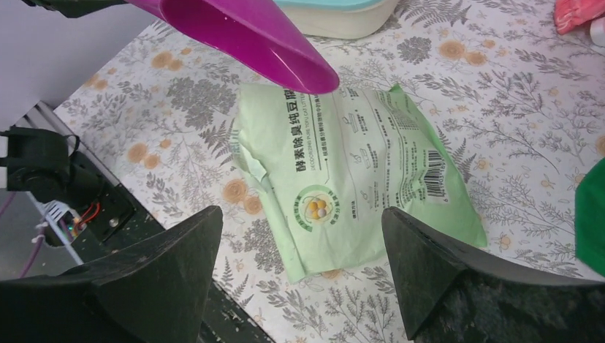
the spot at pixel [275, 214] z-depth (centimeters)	33.2
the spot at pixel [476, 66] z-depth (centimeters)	50.5
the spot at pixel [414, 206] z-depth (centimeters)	37.0
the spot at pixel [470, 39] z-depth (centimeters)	52.9
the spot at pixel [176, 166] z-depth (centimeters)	53.7
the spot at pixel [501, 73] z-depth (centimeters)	49.1
